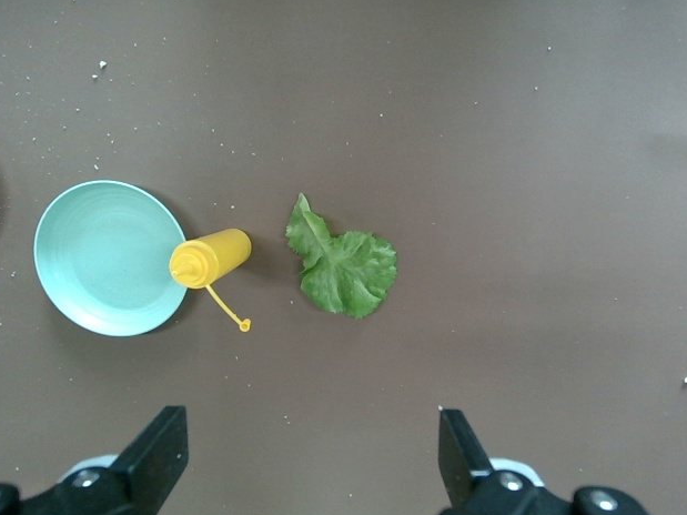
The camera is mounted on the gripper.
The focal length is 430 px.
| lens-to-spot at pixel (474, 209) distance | 53.7 centimeters |
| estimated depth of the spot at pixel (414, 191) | 53.6 centimeters |
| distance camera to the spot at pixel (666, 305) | 55.1 centimeters |
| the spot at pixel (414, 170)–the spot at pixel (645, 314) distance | 35.8 centimeters |
